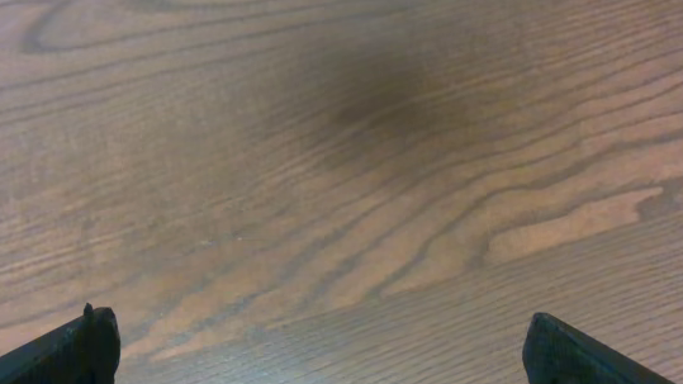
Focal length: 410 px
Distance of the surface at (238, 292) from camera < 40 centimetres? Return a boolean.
True
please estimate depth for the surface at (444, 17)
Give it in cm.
It's roughly 31 centimetres from the lens.
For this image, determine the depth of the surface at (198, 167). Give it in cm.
It's 29 centimetres away.
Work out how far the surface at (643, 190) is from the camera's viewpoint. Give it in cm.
28 centimetres, roughly.
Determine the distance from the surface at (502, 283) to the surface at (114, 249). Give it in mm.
That's roughly 258 millimetres.
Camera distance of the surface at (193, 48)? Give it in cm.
It's roughly 31 centimetres from the lens.
